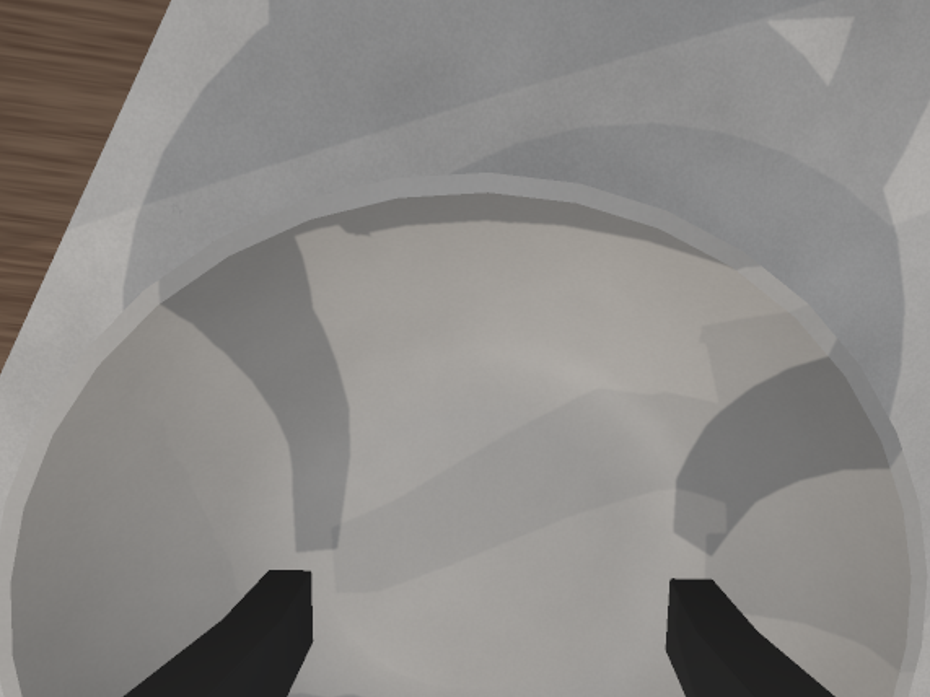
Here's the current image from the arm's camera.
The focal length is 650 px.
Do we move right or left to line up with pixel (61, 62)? Left.
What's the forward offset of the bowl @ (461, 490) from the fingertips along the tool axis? 1.4 cm.
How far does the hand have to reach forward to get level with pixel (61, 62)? 1.0 cm.
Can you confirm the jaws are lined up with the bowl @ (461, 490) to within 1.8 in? Yes.
